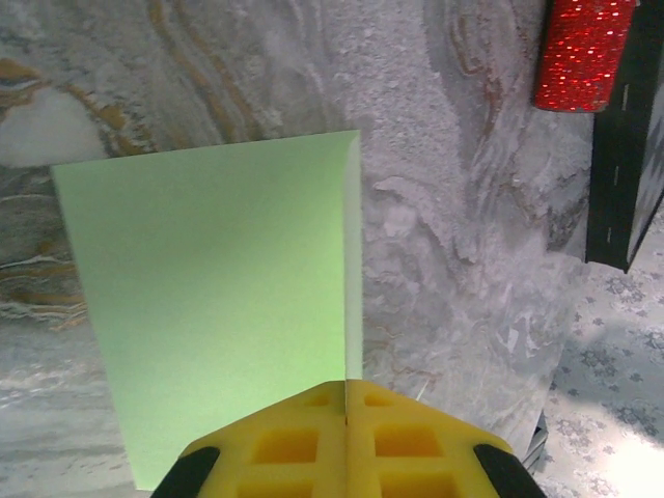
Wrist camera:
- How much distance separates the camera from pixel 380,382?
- 0.214 m.
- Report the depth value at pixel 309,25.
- 0.123 m.
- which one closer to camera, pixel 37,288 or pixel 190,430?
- Pixel 37,288.
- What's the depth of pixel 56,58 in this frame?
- 0.082 m.
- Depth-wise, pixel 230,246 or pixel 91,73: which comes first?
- Pixel 91,73.
